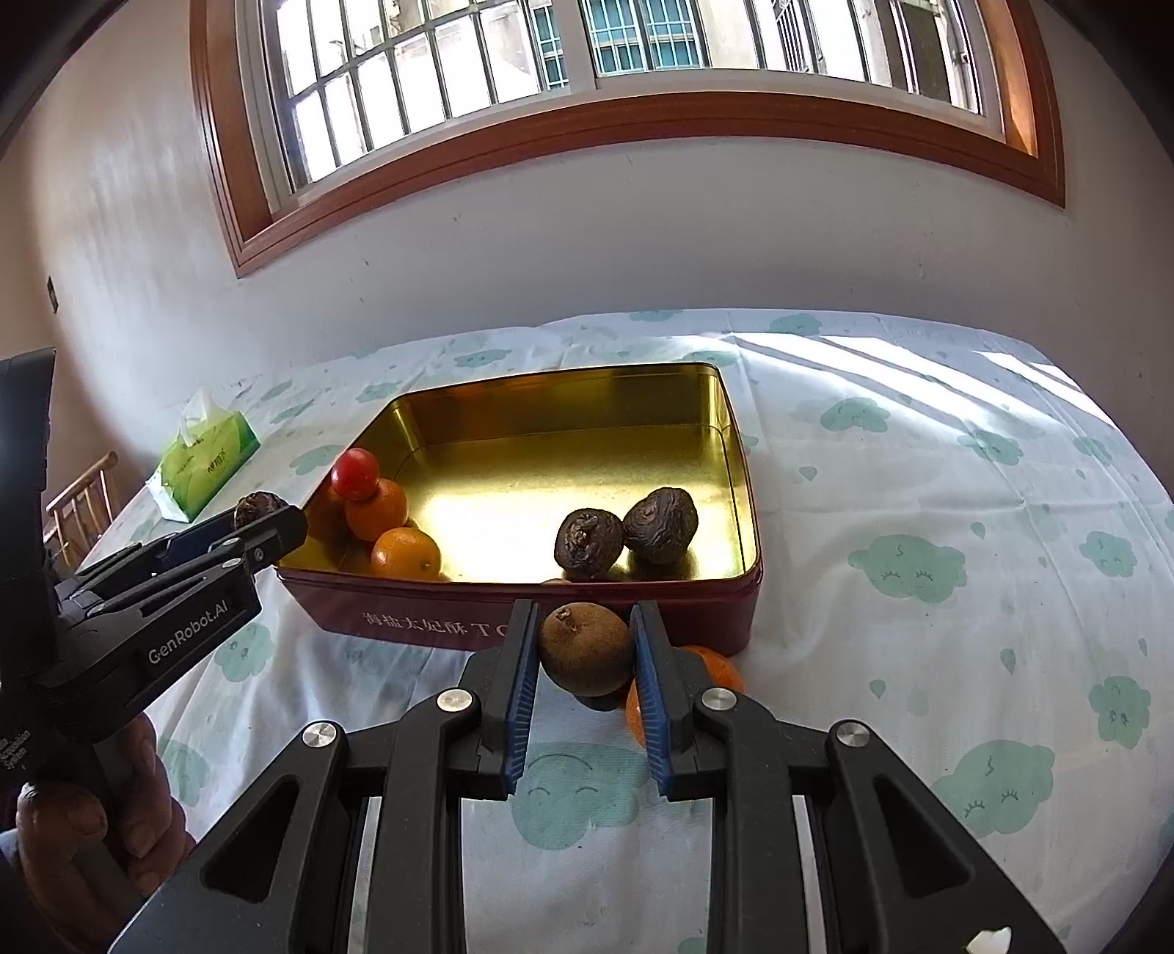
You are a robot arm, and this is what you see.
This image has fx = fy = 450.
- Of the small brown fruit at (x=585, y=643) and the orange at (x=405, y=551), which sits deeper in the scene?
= orange
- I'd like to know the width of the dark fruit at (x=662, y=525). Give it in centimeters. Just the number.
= 3.7
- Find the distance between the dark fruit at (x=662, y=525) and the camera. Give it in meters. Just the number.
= 0.203
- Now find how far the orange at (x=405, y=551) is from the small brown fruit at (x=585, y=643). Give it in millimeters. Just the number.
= 144
